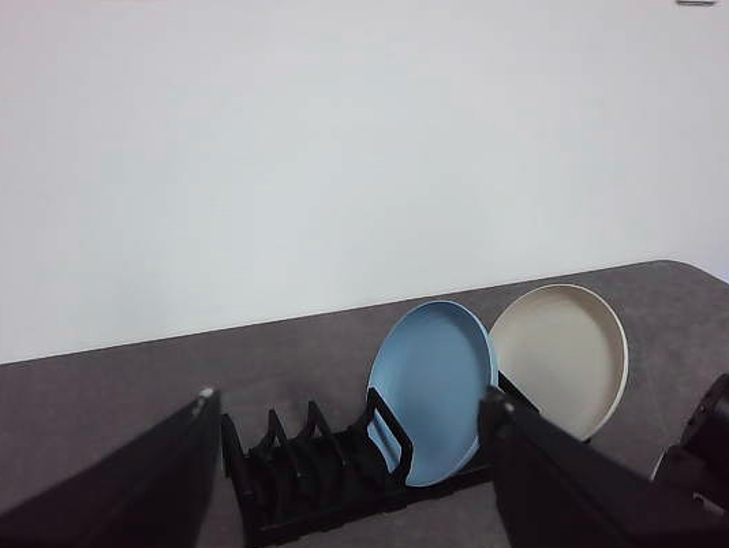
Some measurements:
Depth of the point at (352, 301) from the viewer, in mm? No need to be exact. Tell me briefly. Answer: Approximately 1015 mm.
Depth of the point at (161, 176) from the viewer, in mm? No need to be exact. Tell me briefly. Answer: Approximately 817 mm.
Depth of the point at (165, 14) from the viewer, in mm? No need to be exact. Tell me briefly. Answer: Approximately 739 mm.
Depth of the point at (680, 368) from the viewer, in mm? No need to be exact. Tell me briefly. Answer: Approximately 898 mm.
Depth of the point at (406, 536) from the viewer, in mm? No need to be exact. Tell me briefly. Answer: Approximately 618 mm.
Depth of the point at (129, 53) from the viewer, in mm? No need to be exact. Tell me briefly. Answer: Approximately 743 mm.
